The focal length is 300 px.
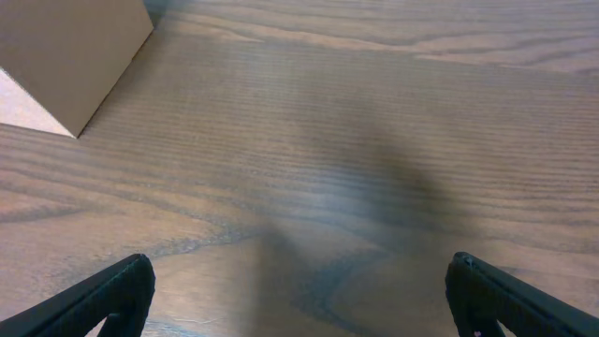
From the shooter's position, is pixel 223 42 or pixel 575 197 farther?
pixel 223 42

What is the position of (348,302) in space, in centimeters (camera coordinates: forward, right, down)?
(17.2, 3.0, 7.7)

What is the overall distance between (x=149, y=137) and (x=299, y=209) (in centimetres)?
12.6

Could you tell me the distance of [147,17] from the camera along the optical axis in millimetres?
274

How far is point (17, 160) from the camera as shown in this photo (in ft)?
0.707

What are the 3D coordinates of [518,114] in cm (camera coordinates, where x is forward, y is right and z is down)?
(24.1, 17.7, -4.2)

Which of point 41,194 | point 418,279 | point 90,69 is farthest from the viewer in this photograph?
point 90,69

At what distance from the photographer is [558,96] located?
0.251m

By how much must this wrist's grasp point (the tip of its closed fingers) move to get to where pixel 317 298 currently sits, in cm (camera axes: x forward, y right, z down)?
(7.8, 1.2, 4.0)

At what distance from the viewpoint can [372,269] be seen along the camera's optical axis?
181mm

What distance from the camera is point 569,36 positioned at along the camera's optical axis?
0.289 meters

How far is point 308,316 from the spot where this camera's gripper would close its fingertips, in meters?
0.088

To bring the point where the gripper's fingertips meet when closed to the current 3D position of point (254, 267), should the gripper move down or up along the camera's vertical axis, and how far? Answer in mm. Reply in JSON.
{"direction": "down", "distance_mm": 25}

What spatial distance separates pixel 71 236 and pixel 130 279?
14.2 centimetres

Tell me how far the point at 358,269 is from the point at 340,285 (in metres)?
0.015

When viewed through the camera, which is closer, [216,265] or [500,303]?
[500,303]

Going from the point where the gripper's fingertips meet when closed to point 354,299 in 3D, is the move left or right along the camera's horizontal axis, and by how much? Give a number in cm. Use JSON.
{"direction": "right", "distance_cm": 3.3}

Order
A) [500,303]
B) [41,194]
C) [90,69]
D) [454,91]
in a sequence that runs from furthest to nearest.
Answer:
[454,91] → [90,69] → [41,194] → [500,303]

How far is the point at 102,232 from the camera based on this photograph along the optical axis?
0.625ft

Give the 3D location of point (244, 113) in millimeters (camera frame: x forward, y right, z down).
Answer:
(239, -41, -42)

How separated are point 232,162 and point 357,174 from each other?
8.8 cm

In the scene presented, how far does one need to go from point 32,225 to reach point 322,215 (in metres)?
0.186

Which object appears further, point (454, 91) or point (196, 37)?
point (196, 37)

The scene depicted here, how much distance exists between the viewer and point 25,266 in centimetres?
18.0

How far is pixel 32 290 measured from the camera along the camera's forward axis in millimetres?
173

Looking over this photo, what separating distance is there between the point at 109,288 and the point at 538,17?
1.358 feet

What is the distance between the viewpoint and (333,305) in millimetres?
171
